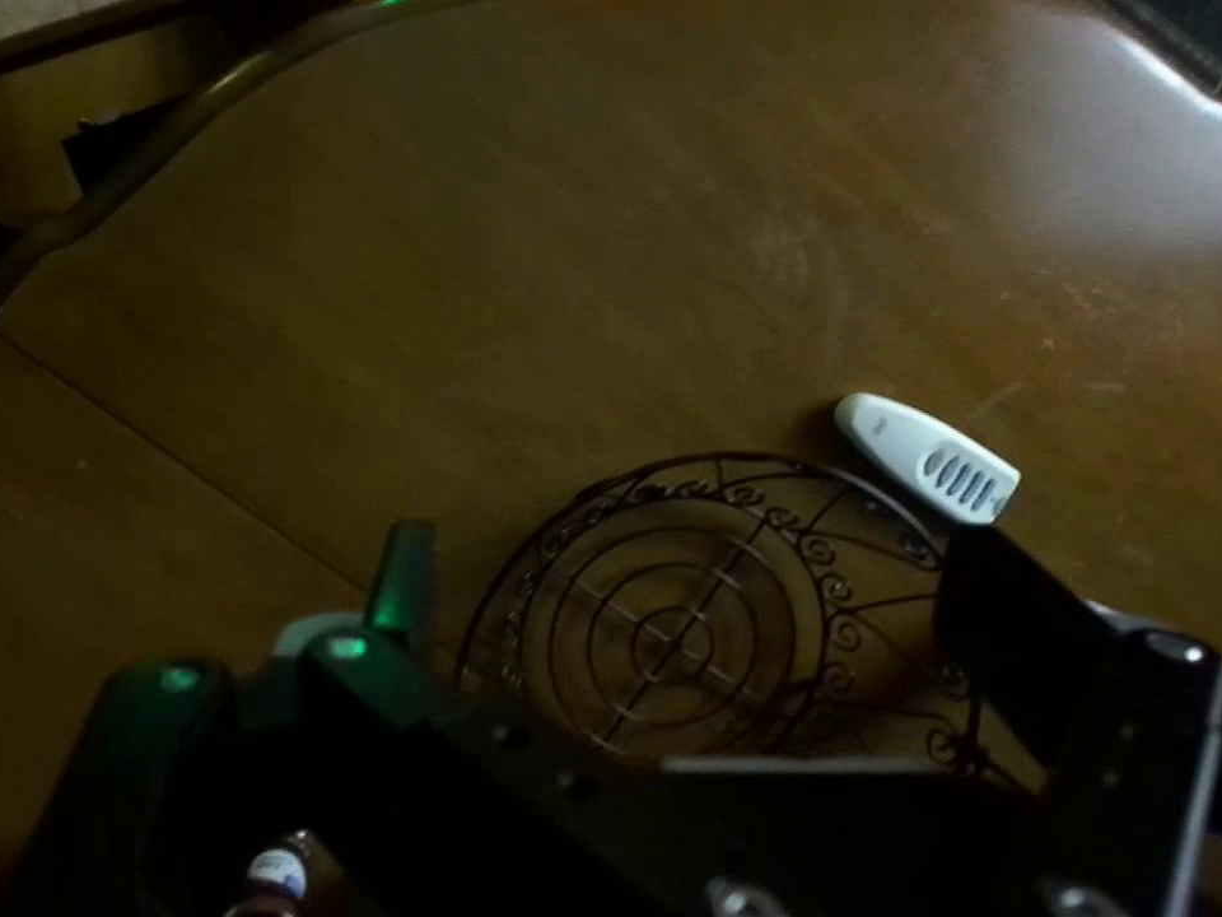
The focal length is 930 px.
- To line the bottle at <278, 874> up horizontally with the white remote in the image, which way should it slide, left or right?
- right
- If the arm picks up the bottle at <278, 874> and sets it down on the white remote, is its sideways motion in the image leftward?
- no
